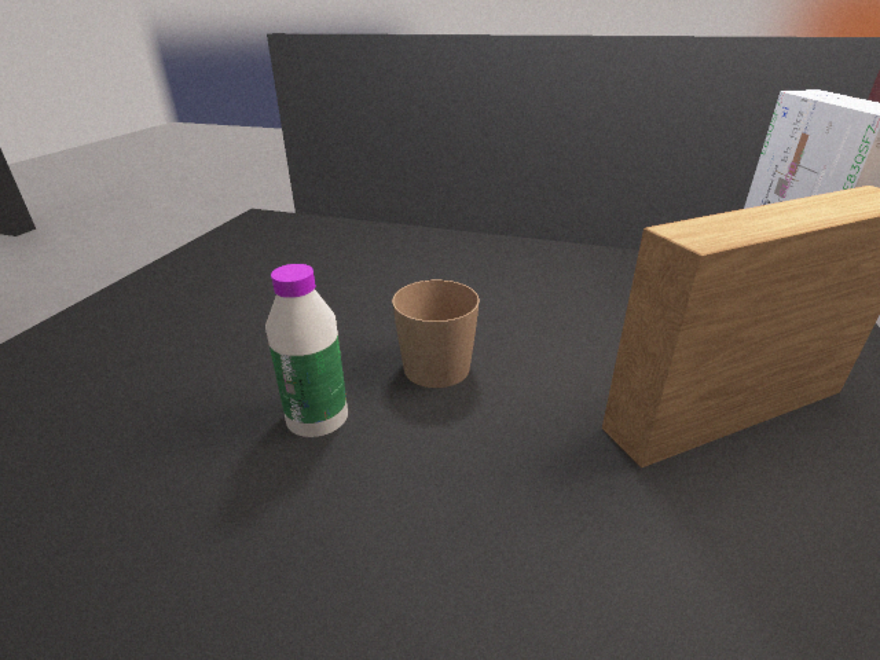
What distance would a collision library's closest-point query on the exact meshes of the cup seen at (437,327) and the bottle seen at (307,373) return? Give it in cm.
About 6.0 cm.
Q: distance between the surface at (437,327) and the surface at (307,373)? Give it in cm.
About 11.5 cm.
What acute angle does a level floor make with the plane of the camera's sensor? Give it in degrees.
About 58 degrees.
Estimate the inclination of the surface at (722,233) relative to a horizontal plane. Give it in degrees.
About 0 degrees.
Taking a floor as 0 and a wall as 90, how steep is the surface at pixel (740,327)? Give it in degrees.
About 90 degrees.
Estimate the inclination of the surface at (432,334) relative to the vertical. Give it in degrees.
About 4 degrees.
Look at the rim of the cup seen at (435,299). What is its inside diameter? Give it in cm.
About 7.6 cm.
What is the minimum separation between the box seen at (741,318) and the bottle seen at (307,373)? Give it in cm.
About 21.8 cm.
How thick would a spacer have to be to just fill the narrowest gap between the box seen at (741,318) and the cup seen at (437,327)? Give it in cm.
About 12.6 cm.
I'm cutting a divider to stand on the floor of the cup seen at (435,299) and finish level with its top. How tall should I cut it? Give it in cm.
About 7.0 cm.
